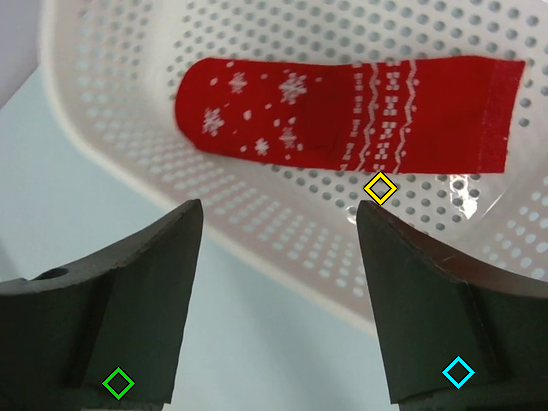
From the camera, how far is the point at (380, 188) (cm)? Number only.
23.7
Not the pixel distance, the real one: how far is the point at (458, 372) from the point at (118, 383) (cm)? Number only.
7.6
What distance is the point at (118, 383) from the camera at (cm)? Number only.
7.8
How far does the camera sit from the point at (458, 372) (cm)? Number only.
7.0
